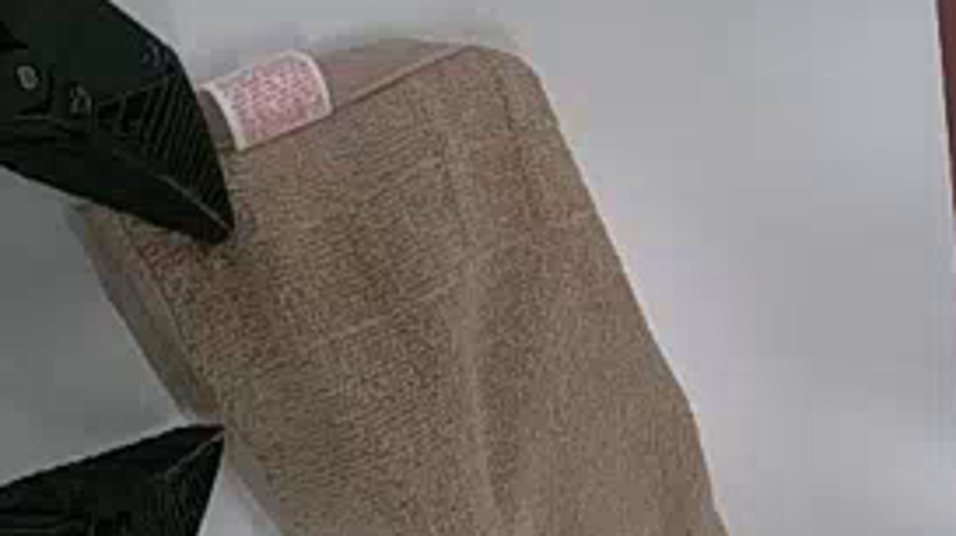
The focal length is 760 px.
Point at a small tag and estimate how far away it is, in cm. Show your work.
Position in the image: (271, 96)
Opposite edges: (227, 116), (324, 77)
Size in pixels = √((324 − 227)² + (116 − 77)²) = 105 px
True size ≈ 2.7 cm
Depth = focal length × true size / size in pixels = 760 × 2.7 / 105 = 19.5 cm
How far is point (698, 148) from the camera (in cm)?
31.5
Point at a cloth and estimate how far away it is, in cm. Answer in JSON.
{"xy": [411, 345], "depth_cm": 21.3}
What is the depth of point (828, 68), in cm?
36.9
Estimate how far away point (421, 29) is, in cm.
22.7
